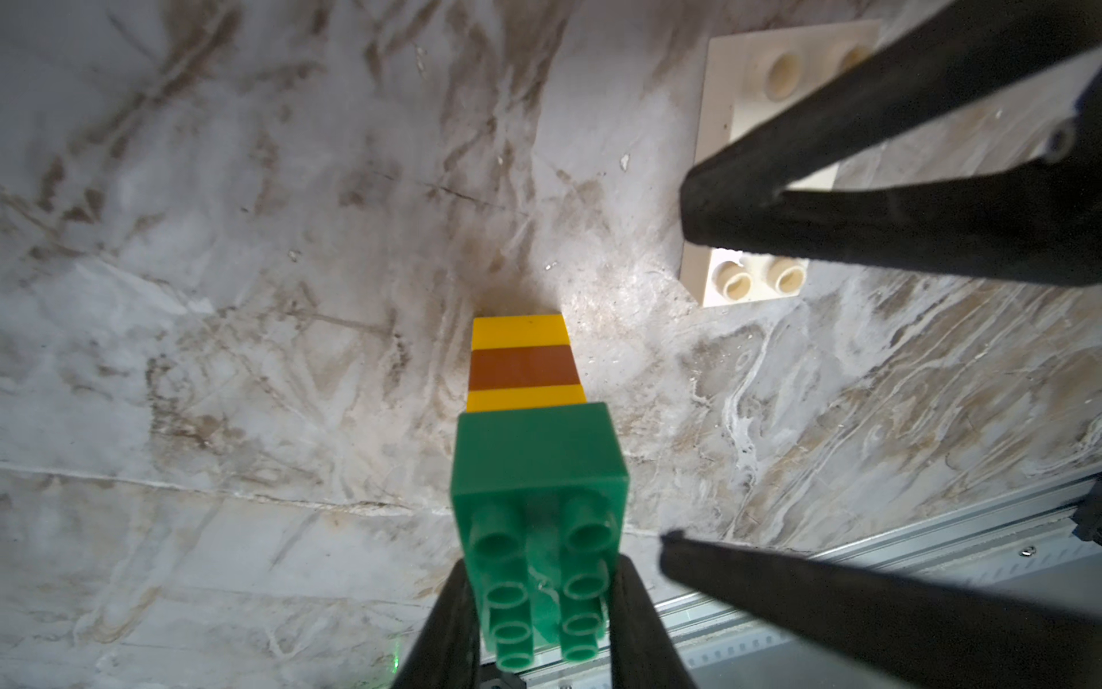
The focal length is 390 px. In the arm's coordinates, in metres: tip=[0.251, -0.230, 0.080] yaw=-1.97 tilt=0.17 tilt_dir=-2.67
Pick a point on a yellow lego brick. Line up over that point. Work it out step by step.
Yellow lego brick: pixel (507, 398)
Where the gripper would land: (544, 577)
Error right in the image ≈ -0.006 m
Error up in the image ≈ 0.030 m
Image right, in the arm's axes = (cos(yaw), sin(yaw)) = (cos(-1.97), sin(-1.97)) = (-0.389, -0.921)
Image up, in the arm's axes = (-sin(yaw), cos(yaw)) = (0.921, -0.389)
Move = error right × image right + error up × image up = -0.006 × (-0.389, -0.921) + 0.030 × (0.921, -0.389) = (0.030, -0.006) m
Goal = tip + move = (0.251, -0.230) + (0.030, -0.006) = (0.281, -0.236) m
Length of the move = √(0.030² + (-0.006)²) = 0.031 m
Lined up before moving (within 0.02 m)? 0.031 ≥ 0.02, so no
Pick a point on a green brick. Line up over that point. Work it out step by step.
Green brick: pixel (541, 472)
Where the gripper would land: (544, 577)
Error right in the image ≈ -0.001 m
Error up in the image ≈ 0.041 m
Image right, in the arm's axes = (cos(yaw), sin(yaw)) = (cos(-1.97), sin(-1.97)) = (-0.389, -0.921)
Image up, in the arm's axes = (-sin(yaw), cos(yaw)) = (0.921, -0.389)
Move = error right × image right + error up × image up = -0.001 × (-0.389, -0.921) + 0.041 × (0.921, -0.389) = (0.038, -0.015) m
Goal = tip + move = (0.251, -0.230) + (0.038, -0.015) = (0.289, -0.245) m
Length of the move = √(0.038² + (-0.015)²) = 0.041 m
Lined up before moving (within 0.02 m)? 0.041 ≥ 0.02, so no
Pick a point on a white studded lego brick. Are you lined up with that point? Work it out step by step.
White studded lego brick: pixel (763, 68)
Where the gripper would land: (544, 577)
Error right in the image ≈ 0.057 m
Error up in the image ≈ 0.098 m
Image right, in the arm's axes = (cos(yaw), sin(yaw)) = (cos(-1.97), sin(-1.97)) = (-0.389, -0.921)
Image up, in the arm's axes = (-sin(yaw), cos(yaw)) = (0.921, -0.389)
Move = error right × image right + error up × image up = 0.057 × (-0.389, -0.921) + 0.098 × (0.921, -0.389) = (0.068, -0.091) m
Goal = tip + move = (0.251, -0.230) + (0.068, -0.091) = (0.319, -0.321) m
Length of the move = √(0.068² + (-0.091)²) = 0.114 m
Lined up (within 0.02 m)? 0.114 ≥ 0.02, so no
